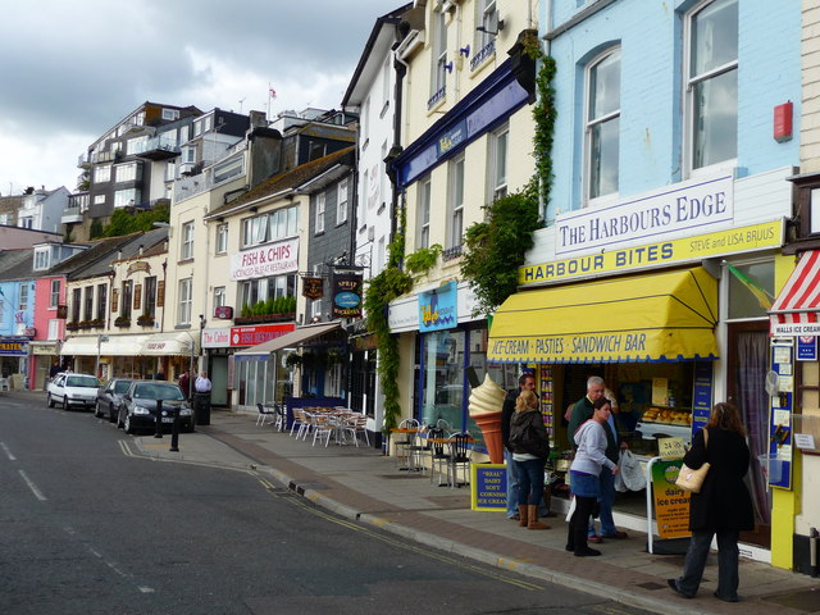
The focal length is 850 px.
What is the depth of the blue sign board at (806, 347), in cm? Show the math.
Edge pixels: (808, 336), (808, 361)
Physical span ~ 24.9 cm
Span in pixels = 361 - 336 = 25 px
Distance = focal length * physical span / span in pixels = 850 * 24.9 / 25 = 846.6 cm
